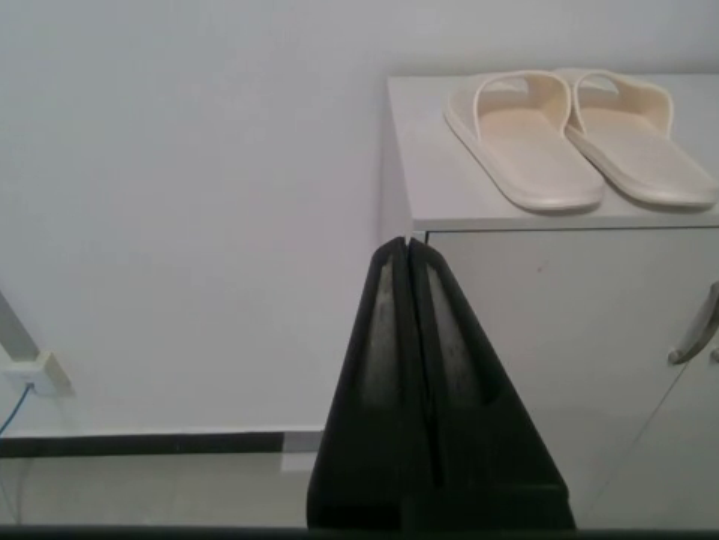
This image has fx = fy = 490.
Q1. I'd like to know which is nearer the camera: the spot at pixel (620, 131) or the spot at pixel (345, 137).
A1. spot at pixel (620, 131)

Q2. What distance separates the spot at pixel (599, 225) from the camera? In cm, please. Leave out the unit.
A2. 35.4

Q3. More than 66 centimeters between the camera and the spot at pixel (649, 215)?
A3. no

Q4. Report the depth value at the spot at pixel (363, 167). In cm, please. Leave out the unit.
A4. 65.1

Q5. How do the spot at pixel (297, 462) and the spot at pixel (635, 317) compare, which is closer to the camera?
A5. spot at pixel (635, 317)

